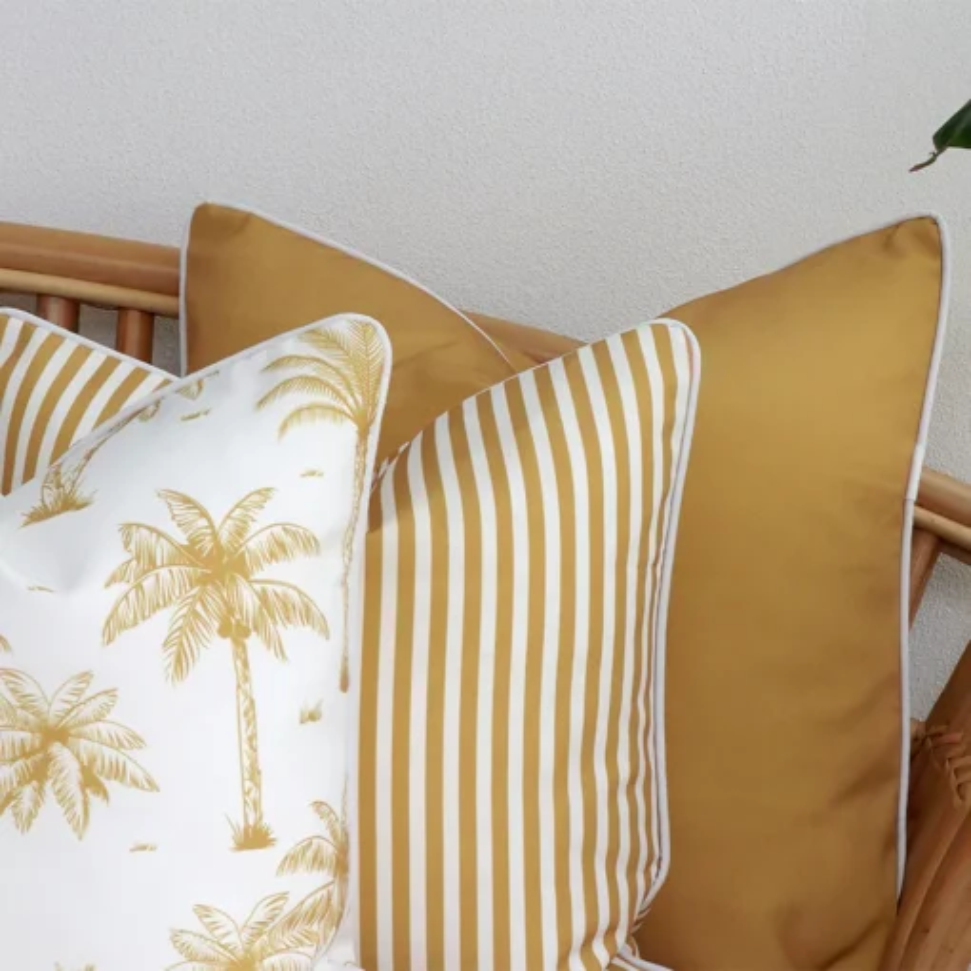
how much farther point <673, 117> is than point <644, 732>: 0.27 metres.
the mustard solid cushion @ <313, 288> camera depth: 1.46 metres.
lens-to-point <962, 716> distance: 1.48 metres.
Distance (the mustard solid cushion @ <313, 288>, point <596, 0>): 0.36 metres.
